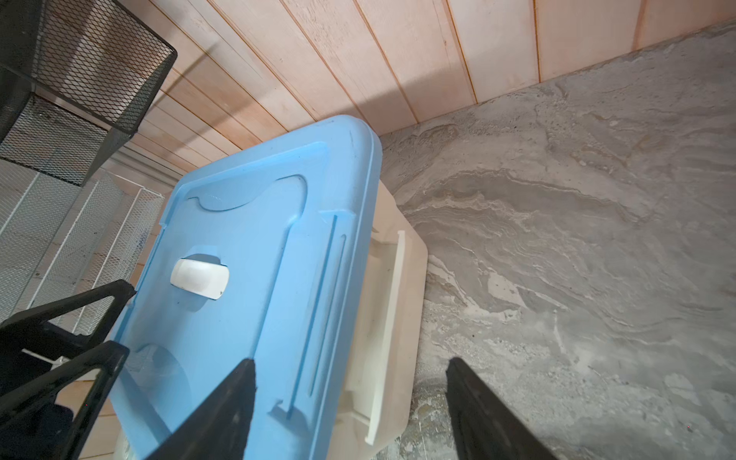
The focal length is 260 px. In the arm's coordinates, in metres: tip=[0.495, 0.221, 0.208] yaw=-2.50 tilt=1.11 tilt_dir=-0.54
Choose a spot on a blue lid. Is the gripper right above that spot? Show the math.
Blue lid: at (269, 213)
Spot straight below the gripper: (389, 373)
Offset right in the image ≈ -0.074 m
Offset up in the image ≈ 0.095 m
Image right, in the arm's axes = (cos(yaw), sin(yaw)) = (cos(-2.50), sin(-2.50)) = (-0.801, -0.598)
Image up, in the arm's axes = (-sin(yaw), cos(yaw)) = (0.598, -0.801)
Move = offset right · image right + offset up · image up = -0.074 · (-0.801, -0.598) + 0.095 · (0.598, -0.801) = (0.116, -0.032) m
Goal = tip + move = (0.495, 0.221) + (0.116, -0.032) = (0.611, 0.189) m
Distance to move = √(0.116² + (-0.032)²) = 0.120 m
Lined up (within 0.02 m)? 0.120 ≥ 0.02, so no
